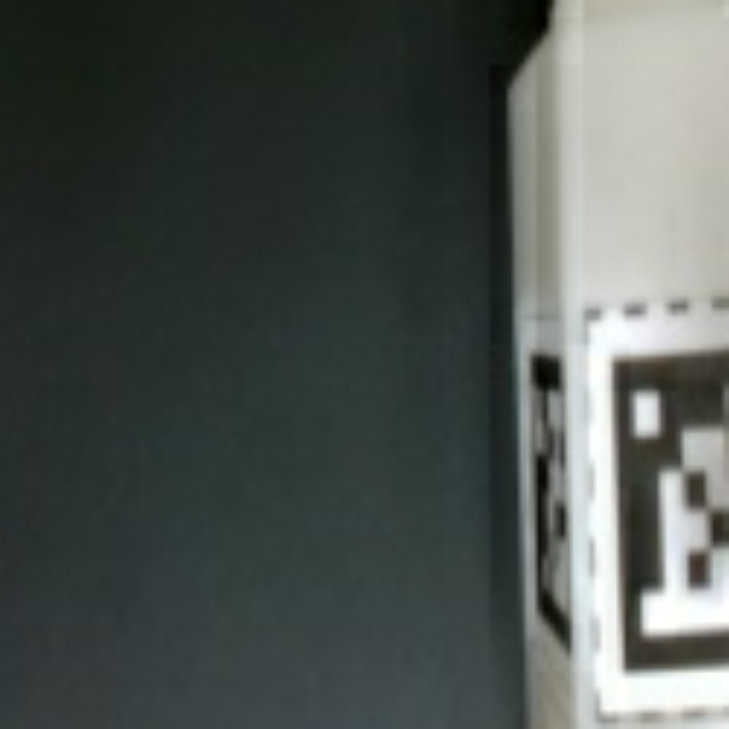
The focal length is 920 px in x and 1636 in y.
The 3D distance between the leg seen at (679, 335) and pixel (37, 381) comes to 3.5 inches.
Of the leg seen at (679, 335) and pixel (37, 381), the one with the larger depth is pixel (37, 381).
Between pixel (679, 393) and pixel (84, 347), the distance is 3.2 inches.
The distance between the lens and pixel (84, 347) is 5.3 inches.
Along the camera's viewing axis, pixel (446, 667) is 5.4 inches out.
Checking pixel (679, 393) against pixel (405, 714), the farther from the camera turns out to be pixel (405, 714).
